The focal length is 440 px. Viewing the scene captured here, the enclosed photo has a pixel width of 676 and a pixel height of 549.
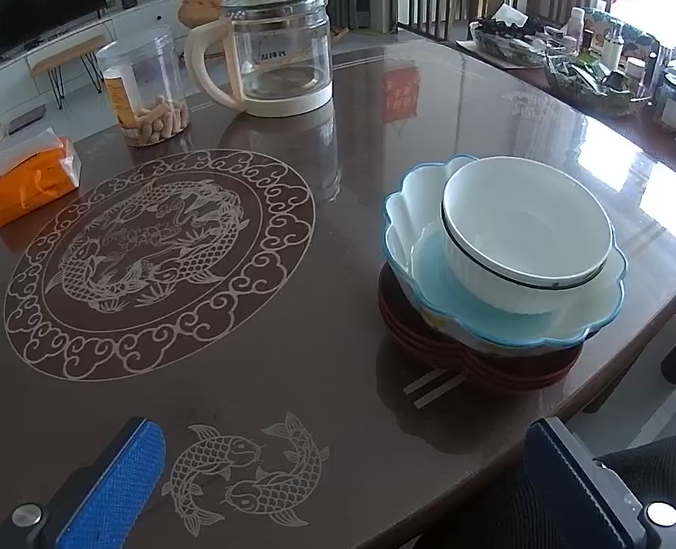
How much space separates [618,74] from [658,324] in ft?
2.402

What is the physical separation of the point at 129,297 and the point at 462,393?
1.002 ft

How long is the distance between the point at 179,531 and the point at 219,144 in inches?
18.80

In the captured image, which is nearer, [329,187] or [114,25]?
[329,187]

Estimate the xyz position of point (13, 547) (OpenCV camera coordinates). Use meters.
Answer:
(-0.060, 0.049, 0.051)

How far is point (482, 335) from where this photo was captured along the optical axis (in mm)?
234

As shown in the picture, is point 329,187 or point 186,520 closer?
point 186,520

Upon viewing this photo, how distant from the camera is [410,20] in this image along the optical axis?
7.537 feet

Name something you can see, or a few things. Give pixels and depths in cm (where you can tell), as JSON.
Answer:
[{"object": "brown table", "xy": [229, 348], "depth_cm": 33.8}, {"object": "orange tissue pack", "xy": [33, 178], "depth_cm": 48.2}, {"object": "scalloped light-blue bowl", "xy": [410, 242], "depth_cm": 28.8}, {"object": "white bowl", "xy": [528, 235], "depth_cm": 28.1}, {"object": "glass kettle", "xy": [282, 46]}]

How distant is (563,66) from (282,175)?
731mm

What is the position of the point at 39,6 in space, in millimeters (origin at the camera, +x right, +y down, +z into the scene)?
(-1878, -1722, 1894)

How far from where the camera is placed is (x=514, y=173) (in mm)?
289

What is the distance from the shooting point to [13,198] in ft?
1.544

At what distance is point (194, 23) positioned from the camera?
182.7cm

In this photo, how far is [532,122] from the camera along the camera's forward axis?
58.2 centimetres

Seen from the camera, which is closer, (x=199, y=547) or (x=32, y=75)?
(x=199, y=547)

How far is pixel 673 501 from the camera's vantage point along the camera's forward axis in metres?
0.182

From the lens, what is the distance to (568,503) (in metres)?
0.079
